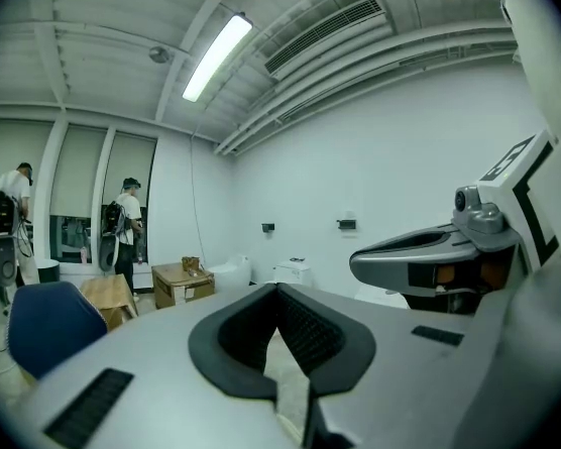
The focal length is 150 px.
Depth estimate for point <345, 248>, please.
Approx. 162 cm
Depth estimate for point <416, 199>, please.
Approx. 114 cm
Along the viewing direction, how far away is point <181, 94>?
Approx. 151 cm
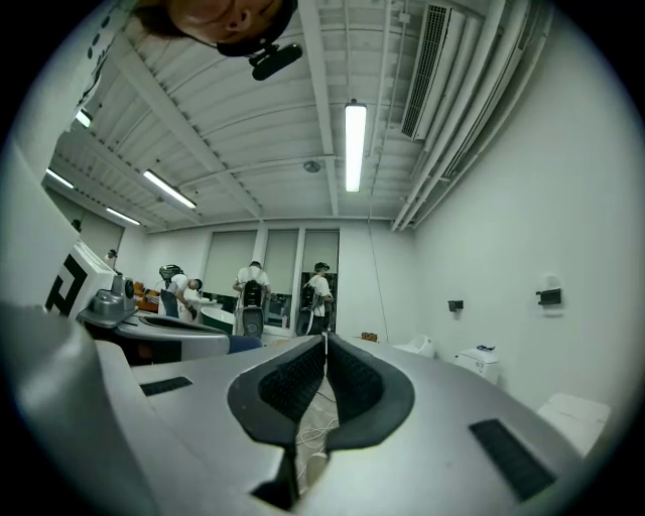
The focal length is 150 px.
Depth estimate for point <423, 221>, please.
Approx. 253 cm
Depth estimate for point <232, 178>, please.
Approx. 219 cm
Along the viewing direction, how far away is point <343, 171>?
Approx. 216 cm
